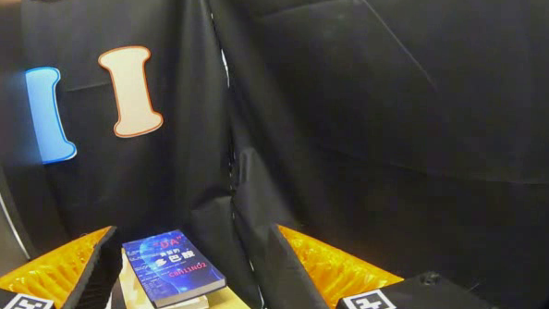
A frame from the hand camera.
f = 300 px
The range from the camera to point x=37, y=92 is 569 millimetres.
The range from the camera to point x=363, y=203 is 674 millimetres.
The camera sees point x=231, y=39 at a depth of 832 millimetres.
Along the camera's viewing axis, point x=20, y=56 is 383 millimetres out.
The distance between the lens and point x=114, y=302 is 528 millimetres.
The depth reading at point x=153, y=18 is 799 millimetres.
